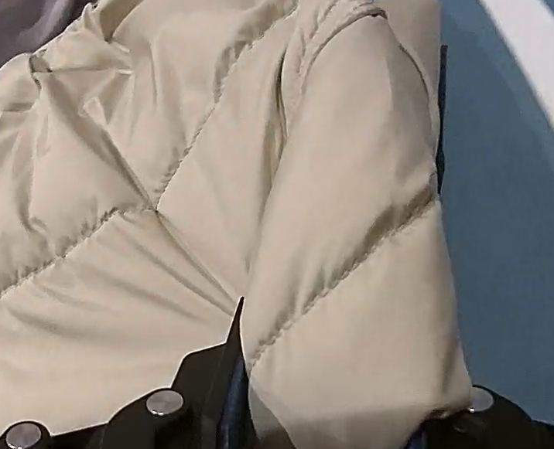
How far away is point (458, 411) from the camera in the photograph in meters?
0.074

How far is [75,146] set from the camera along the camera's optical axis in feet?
0.517

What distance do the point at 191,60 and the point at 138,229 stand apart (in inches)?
2.29

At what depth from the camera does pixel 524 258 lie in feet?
0.471

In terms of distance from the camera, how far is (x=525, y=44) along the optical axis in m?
0.176

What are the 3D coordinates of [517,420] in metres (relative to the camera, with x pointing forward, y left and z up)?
(0.067, -0.039, -0.034)

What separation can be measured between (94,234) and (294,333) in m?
0.082

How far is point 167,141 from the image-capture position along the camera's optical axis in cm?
14.5

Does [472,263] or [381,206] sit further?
[472,263]

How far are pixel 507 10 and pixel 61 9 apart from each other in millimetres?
371

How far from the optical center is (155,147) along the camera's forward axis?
14.7 cm

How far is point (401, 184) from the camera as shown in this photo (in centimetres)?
9.0

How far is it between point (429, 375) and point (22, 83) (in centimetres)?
21.3

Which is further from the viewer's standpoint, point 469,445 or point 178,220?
point 178,220

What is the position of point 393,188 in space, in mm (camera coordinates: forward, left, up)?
(90, -22, 7)

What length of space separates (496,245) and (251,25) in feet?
0.360

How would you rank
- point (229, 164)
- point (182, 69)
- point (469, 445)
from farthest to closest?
point (182, 69) → point (229, 164) → point (469, 445)

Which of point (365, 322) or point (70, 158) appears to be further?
point (70, 158)

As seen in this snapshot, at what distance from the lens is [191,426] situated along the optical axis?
7.6 centimetres

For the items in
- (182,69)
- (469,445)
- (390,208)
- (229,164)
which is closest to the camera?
(469,445)

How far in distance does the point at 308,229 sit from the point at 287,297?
14 millimetres

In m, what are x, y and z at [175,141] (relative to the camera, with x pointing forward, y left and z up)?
(0.143, 0.032, 0.025)

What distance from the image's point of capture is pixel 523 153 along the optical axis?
0.158 meters
